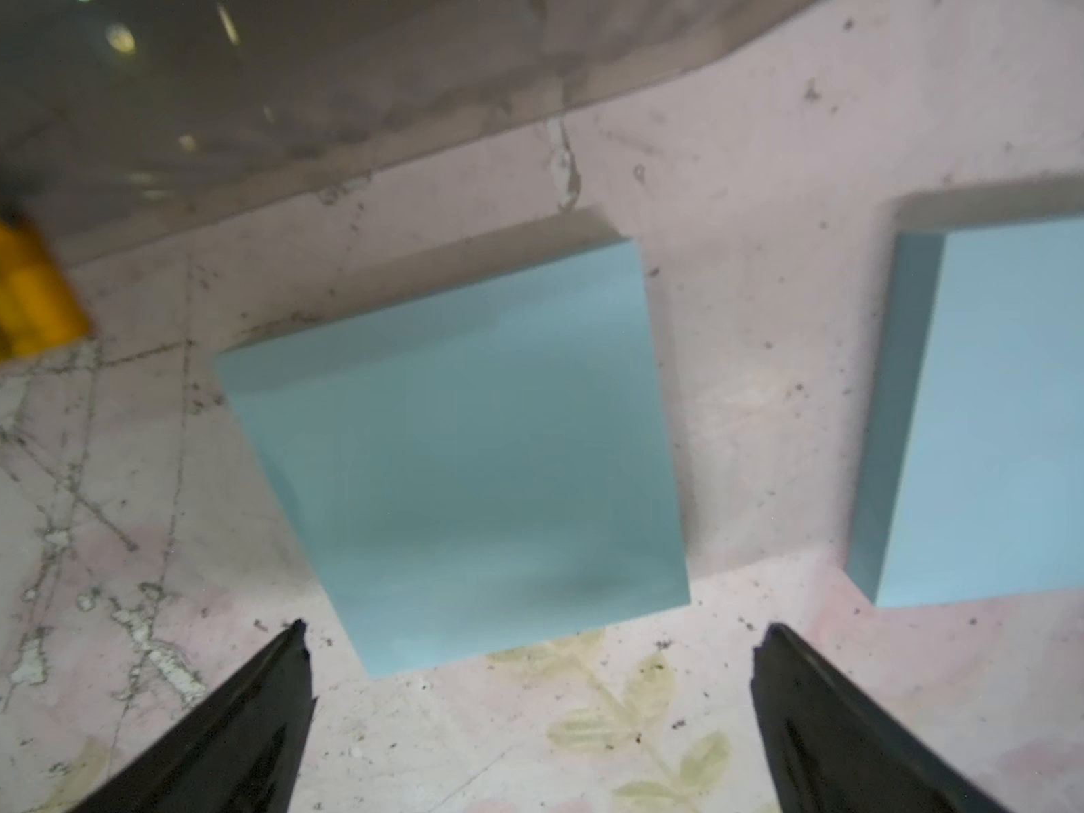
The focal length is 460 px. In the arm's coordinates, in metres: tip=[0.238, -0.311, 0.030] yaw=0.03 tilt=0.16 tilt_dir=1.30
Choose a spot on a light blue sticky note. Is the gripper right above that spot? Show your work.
Light blue sticky note: at (437, 486)
Spot straight below the gripper: (533, 623)
Gap right in the picture ≈ -0.019 m
Gap up in the picture ≈ 0.034 m
Picture right, in the arm's axes = (cos(yaw), sin(yaw)) = (cos(0.03), sin(0.03)) = (1.000, 0.030)
Picture up, in the arm's axes = (-sin(yaw), cos(yaw)) = (-0.030, 1.000)
Move = gap right × picture right + gap up × picture up = -0.019 × (1.000, 0.030) + 0.034 × (-0.030, 1.000) = (-0.020, 0.033) m
Goal = tip + move = (0.238, -0.311) + (-0.020, 0.033) = (0.218, -0.278) m
Length of the move = √((-0.020)² + 0.033²) = 0.039 m
Lined up (within 0.02 m)? 0.039 ≥ 0.02, so no
